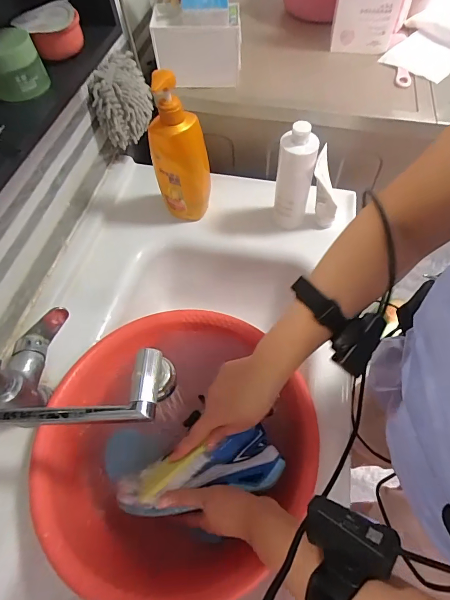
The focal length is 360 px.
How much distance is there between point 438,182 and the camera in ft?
0.925

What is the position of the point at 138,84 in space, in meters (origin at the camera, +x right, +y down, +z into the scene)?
(-0.160, -0.401, 0.635)

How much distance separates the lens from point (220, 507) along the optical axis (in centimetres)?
41.0

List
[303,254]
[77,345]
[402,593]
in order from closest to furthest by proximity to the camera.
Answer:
[402,593] → [77,345] → [303,254]

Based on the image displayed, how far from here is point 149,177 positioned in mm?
767

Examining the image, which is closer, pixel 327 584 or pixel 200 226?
pixel 327 584

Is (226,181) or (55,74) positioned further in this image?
(226,181)

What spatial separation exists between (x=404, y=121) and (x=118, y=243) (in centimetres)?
57.8

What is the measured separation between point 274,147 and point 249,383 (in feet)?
1.812

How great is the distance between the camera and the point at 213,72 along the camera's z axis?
65.3 cm

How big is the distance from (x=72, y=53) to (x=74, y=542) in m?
0.574

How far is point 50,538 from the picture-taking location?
0.401 m

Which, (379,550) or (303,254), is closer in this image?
(379,550)

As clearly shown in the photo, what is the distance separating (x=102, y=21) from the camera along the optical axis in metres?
0.466

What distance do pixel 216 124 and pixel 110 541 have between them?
0.707 meters

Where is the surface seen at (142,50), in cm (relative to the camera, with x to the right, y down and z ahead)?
(-18.0, -54.7, 74.3)

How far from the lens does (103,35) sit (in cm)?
48.5

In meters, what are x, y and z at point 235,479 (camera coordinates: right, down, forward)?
(0.014, 0.210, 0.438)

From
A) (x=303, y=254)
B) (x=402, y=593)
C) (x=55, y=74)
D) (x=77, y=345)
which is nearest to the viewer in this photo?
(x=402, y=593)

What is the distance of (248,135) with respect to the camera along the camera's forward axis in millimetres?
730

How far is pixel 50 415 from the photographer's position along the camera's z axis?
358 mm

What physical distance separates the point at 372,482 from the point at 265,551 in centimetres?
97.0

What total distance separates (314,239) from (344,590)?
49.9 centimetres
